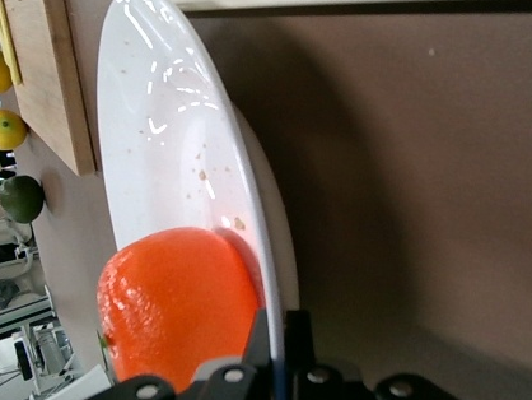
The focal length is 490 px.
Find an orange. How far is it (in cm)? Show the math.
Pixel: (177, 298)
Edge pixels: (105, 337), (250, 278)
Size in the image = sqrt((250 - 105)**2 + (337 - 278)**2) = 157 px
Real size ~ 5.8 cm
Distance from the camera = focal length * real size / size in the image = 490 * 5.8 / 157 = 18.1 cm
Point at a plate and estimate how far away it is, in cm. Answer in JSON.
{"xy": [185, 164], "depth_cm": 24.7}
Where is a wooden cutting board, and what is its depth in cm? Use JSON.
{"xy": [50, 94], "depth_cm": 47.3}
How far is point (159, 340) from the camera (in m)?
0.17
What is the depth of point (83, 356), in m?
0.89
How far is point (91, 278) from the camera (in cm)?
62.4
